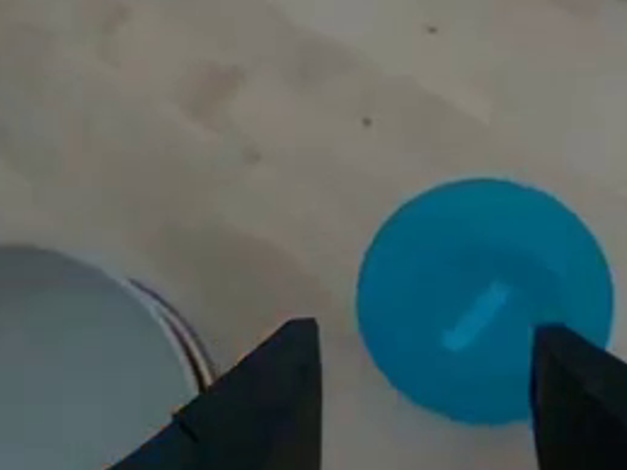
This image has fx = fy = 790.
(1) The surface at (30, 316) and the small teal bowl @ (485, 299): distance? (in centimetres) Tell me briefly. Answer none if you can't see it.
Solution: The estimated distance from the small teal bowl @ (485, 299) to the surface at (30, 316) is 23.2 centimeters.
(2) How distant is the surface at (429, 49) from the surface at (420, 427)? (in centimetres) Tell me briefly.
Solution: The distance from the surface at (420, 427) to the surface at (429, 49) is 22.5 centimeters.
